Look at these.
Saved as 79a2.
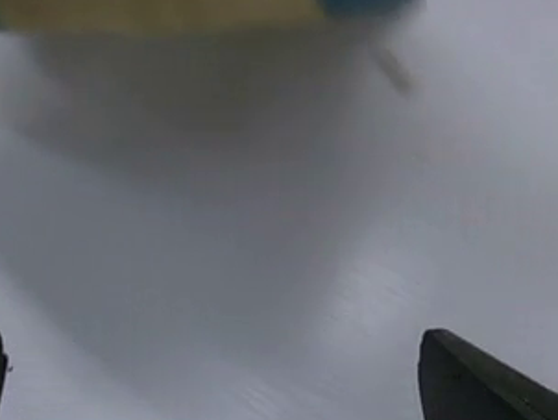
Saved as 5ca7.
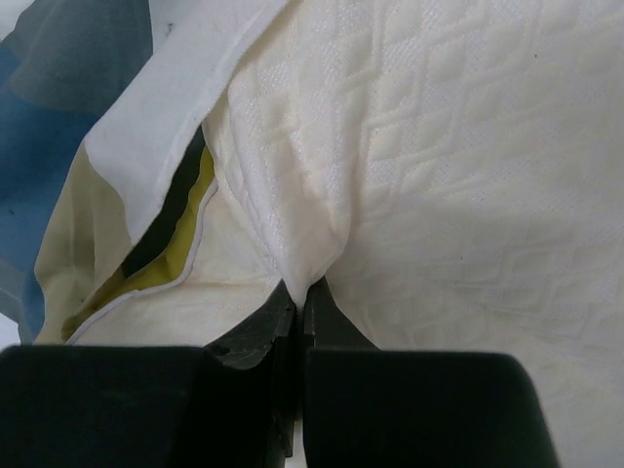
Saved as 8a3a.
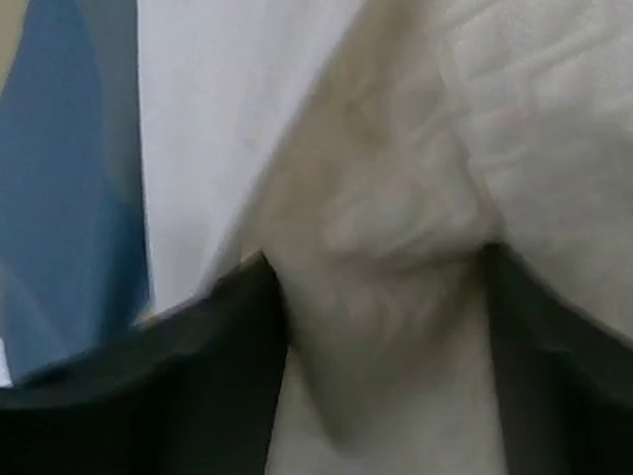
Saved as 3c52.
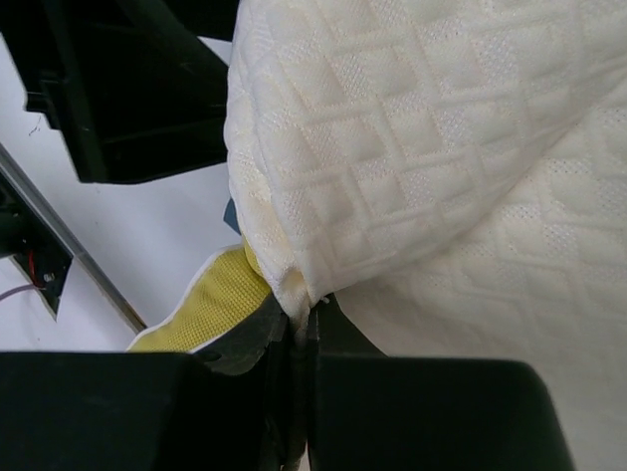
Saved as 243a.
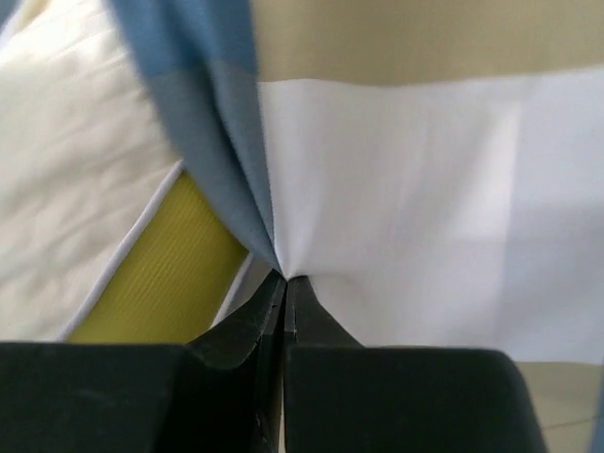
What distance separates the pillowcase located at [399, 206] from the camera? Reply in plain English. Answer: Depth: 0.185 metres.
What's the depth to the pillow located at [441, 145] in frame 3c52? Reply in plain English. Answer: That's 0.107 metres.
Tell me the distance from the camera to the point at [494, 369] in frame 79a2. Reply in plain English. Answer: Somewhere near 0.119 metres.
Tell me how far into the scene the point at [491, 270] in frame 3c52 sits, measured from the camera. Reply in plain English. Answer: Depth: 0.130 metres.
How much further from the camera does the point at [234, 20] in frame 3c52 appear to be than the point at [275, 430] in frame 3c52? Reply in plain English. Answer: Something like 0.144 metres.
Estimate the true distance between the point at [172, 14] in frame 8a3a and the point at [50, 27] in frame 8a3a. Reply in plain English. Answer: It comes to 0.073 metres.
